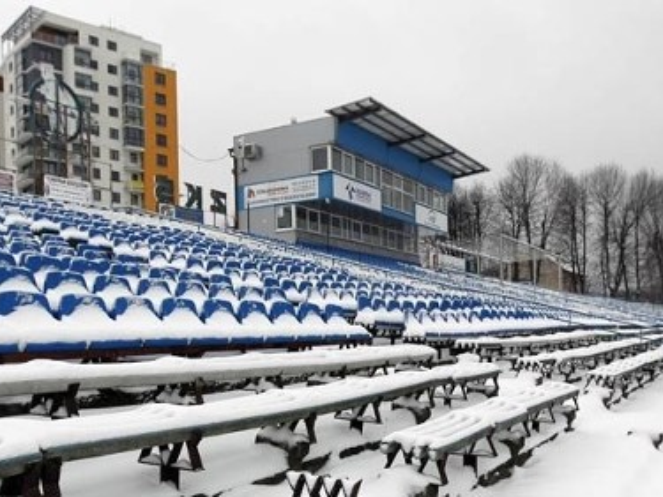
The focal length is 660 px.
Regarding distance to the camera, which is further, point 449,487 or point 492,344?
point 492,344

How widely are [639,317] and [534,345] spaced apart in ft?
76.8

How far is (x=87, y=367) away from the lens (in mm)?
3846

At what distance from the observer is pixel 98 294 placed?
21.3ft

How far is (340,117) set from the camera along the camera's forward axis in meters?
30.9

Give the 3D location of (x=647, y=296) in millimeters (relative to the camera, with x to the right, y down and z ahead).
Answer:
(29408, 4436, 59317)

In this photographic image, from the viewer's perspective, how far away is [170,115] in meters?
68.2

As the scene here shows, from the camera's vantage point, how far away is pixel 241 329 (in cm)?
685

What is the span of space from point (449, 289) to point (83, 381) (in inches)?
924

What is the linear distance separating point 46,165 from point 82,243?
5138cm

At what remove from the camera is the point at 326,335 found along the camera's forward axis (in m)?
7.86

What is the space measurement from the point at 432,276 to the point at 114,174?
43.0 m

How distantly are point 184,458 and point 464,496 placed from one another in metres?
1.76

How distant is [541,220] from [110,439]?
58999 millimetres

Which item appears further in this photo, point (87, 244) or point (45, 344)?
point (87, 244)

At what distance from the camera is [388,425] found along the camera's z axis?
523 cm

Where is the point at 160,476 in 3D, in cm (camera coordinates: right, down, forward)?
(-87, 117, 340)

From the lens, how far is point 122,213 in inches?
895

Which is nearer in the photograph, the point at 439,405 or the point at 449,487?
the point at 449,487

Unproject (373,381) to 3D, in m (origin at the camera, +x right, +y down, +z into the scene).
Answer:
(0.33, 1.03, 5.09)

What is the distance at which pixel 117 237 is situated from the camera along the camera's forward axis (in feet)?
41.7

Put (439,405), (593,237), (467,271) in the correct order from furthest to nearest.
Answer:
(593,237), (467,271), (439,405)

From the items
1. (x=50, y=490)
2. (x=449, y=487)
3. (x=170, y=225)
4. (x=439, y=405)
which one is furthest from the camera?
(x=170, y=225)
